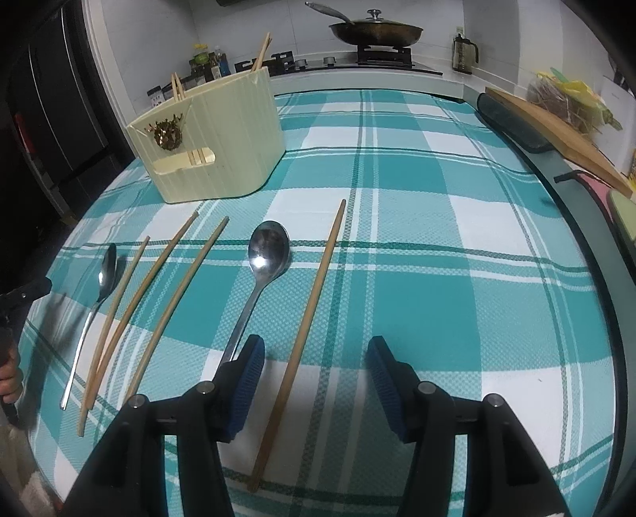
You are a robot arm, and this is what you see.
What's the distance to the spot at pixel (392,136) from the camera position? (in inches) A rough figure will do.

12 inches

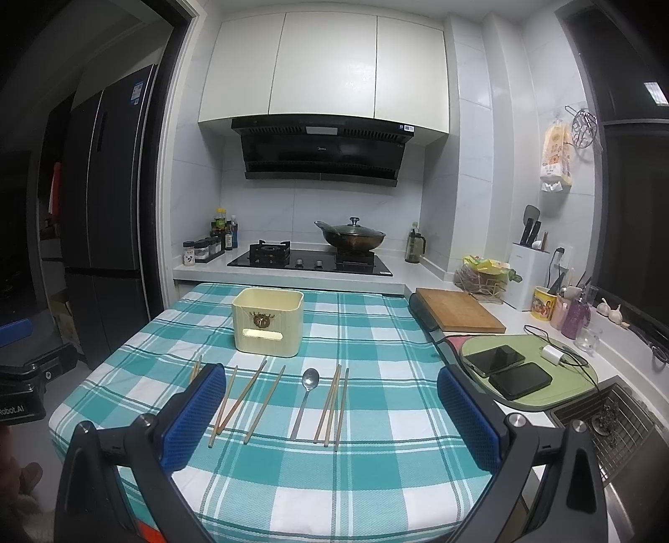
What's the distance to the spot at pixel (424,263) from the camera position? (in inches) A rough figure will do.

54 inches

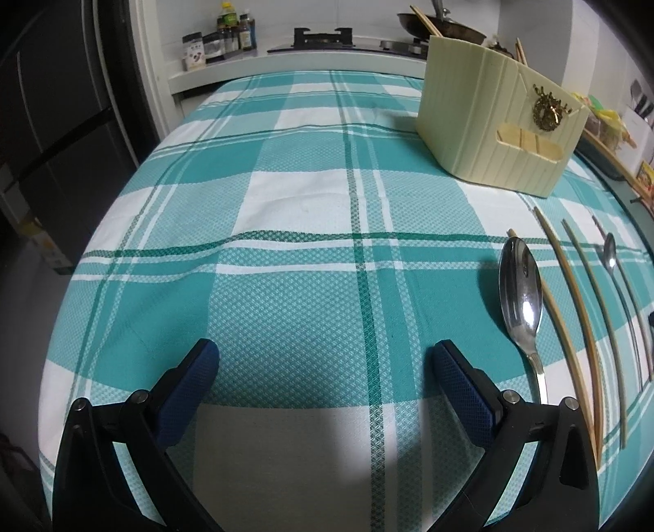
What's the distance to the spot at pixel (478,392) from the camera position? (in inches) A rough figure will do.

3 inches

